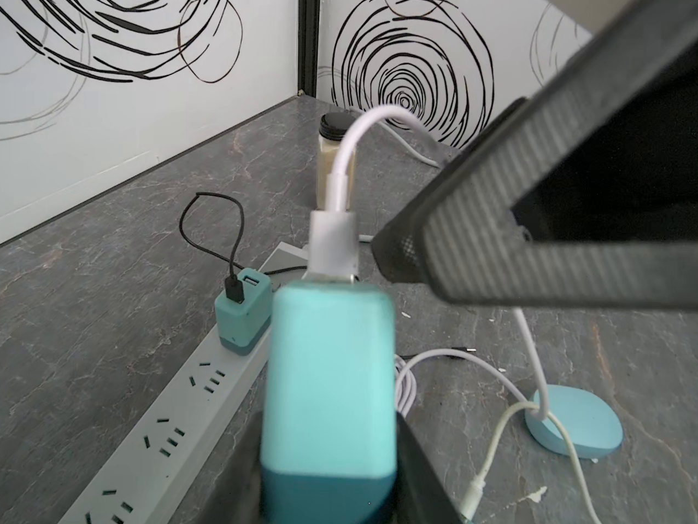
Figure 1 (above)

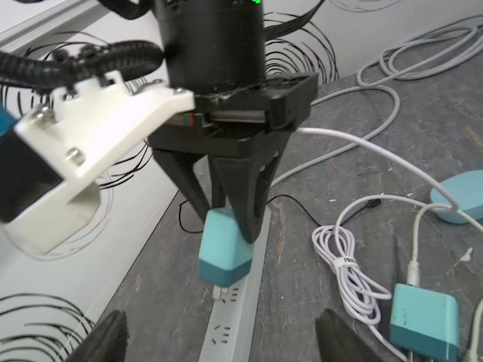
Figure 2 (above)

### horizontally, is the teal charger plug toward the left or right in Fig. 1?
left

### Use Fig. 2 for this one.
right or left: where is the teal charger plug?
right

